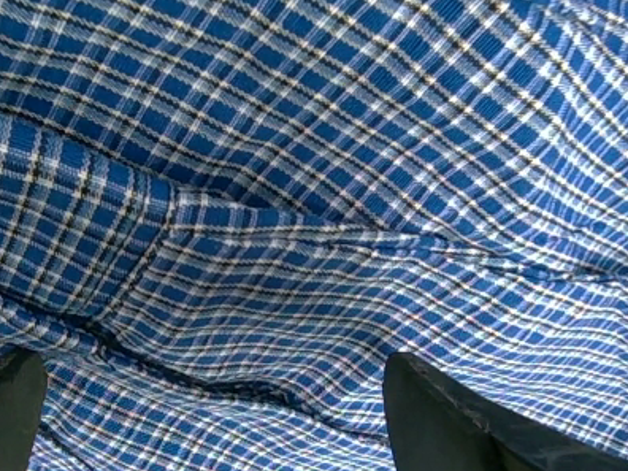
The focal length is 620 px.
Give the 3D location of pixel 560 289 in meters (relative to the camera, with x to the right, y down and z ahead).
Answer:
(0.060, 0.014, 0.160)

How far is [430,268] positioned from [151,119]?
0.239ft

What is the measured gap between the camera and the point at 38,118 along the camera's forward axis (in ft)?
0.356

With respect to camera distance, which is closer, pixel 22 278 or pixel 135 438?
pixel 22 278

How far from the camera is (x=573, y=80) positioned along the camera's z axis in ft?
0.422

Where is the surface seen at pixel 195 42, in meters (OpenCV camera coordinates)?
(-0.020, -0.033, 0.107)

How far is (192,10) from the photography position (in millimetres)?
103

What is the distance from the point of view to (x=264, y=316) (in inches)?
5.85

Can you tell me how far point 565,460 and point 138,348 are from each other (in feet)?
0.313

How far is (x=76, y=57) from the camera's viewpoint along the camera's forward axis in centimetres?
10.4

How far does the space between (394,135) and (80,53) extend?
0.061 m

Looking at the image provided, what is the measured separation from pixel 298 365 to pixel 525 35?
92 millimetres

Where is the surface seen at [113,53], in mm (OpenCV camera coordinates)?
(-34, -31, 105)

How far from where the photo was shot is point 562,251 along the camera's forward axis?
0.158m

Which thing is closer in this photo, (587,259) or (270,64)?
(270,64)

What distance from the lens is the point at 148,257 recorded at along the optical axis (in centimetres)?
12.4

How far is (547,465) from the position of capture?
0.081 metres

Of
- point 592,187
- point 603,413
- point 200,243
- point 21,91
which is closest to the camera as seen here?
point 21,91

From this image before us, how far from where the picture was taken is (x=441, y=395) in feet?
0.368

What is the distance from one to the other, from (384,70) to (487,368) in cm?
9.5

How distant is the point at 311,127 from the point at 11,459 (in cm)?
9.2

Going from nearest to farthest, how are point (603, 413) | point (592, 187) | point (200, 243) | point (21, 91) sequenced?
point (21, 91)
point (200, 243)
point (592, 187)
point (603, 413)

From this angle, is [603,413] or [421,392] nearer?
[421,392]
